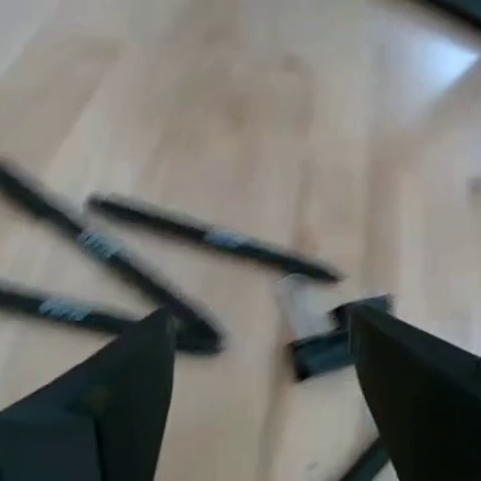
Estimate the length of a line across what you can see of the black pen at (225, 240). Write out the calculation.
Actual span ≈ 14.3 cm
Opposite edges: (89, 198), (341, 276)
Apparent span = sqrt((341 - 89)^2 + (276 - 198)^2) = 264 px
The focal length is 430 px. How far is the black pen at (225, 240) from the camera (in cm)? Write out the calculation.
Distance from the camera = focal length * actual span / apparent span = 430 * 14.3 / 264 = 23.3 cm
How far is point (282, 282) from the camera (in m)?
0.233
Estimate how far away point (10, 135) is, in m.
0.223
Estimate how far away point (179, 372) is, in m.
0.192
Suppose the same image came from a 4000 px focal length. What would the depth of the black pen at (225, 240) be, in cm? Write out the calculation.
Distance from the camera = focal length * actual span / apparent span = 4000 * 14.3 / 264 = 216.7 cm
